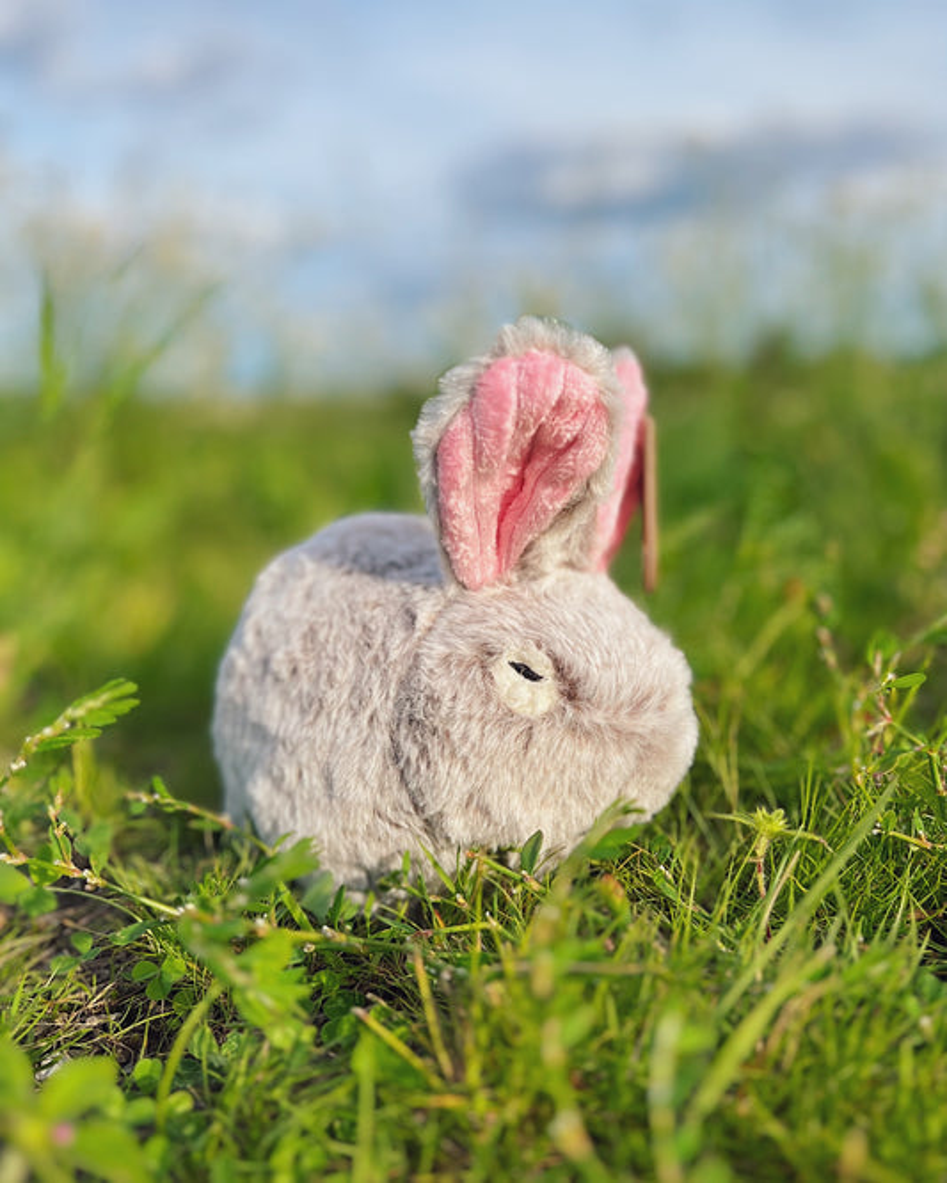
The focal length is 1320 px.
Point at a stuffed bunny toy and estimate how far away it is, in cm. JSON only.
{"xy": [464, 638], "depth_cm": 40.2}
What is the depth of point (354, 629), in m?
0.428
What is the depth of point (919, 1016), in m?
0.333
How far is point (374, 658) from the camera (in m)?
0.417
